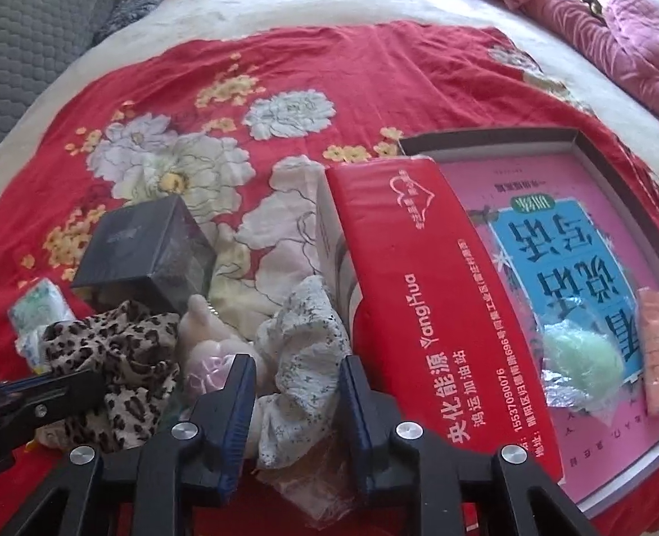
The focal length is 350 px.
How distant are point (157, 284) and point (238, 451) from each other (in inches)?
5.45

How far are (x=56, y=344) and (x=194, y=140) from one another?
0.935ft

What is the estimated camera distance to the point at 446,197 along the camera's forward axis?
0.551 feet

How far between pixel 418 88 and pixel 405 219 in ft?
1.010

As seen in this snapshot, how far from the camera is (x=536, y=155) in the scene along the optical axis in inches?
11.72

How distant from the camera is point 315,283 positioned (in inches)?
6.09

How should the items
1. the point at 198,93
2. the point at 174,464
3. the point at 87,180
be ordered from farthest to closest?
the point at 198,93
the point at 87,180
the point at 174,464

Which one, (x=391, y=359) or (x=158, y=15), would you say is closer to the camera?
(x=391, y=359)

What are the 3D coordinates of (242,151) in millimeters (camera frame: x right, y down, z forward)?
(-87, -120, 333)

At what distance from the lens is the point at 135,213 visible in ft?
0.713

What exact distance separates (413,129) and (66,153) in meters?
0.467

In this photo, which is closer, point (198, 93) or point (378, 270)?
point (378, 270)

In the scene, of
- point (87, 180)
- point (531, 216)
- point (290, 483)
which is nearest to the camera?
point (290, 483)

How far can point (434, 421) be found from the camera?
109mm

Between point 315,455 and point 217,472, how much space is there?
6.8 cm

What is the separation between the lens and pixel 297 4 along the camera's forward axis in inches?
26.62

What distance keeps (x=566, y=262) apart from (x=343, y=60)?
40.0 centimetres

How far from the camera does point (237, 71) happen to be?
440 mm

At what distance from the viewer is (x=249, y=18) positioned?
25.06 inches

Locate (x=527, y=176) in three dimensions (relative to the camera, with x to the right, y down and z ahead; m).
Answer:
(0.189, -0.087, 0.283)

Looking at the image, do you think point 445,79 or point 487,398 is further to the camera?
point 445,79

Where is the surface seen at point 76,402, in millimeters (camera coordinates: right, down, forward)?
(-111, 60, 115)

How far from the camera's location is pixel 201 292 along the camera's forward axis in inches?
9.42
